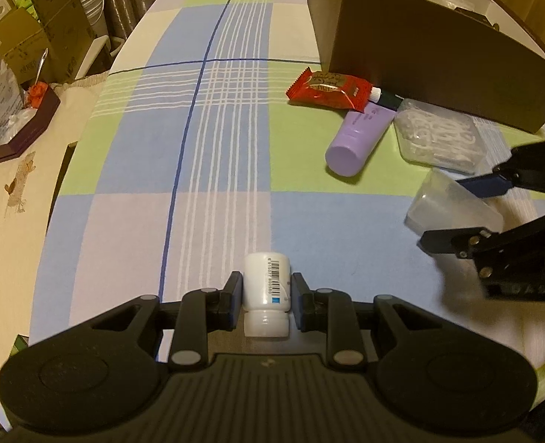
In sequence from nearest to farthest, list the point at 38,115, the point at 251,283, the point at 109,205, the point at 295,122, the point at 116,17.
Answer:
the point at 251,283 < the point at 109,205 < the point at 295,122 < the point at 38,115 < the point at 116,17

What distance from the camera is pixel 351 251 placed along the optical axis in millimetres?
183

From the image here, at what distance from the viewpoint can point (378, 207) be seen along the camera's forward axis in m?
0.197

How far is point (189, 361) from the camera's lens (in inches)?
2.37

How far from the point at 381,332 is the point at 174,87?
27.6cm

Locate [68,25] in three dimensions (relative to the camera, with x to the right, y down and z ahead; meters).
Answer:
(-0.780, -0.740, 0.633)

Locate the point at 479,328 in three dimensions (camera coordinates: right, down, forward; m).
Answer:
(0.160, 0.084, 0.158)

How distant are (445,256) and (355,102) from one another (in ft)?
0.481

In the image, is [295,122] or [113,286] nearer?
[113,286]

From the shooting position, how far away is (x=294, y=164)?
0.211m

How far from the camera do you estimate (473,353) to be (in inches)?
2.06

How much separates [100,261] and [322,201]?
0.559 feet

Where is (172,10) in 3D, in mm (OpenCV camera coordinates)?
(-158, -334, 325)

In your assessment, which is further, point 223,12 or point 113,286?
point 223,12

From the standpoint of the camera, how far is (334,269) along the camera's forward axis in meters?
0.178

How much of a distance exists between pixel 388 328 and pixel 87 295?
0.193 m

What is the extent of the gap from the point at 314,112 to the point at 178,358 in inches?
8.96

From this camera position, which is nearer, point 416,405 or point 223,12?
point 416,405

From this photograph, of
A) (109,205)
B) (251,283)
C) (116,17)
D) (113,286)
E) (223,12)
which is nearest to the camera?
(251,283)

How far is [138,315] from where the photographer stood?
0.262 feet

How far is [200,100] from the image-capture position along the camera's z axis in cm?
24.0

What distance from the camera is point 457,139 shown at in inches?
7.92

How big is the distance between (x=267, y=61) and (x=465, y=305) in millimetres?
300
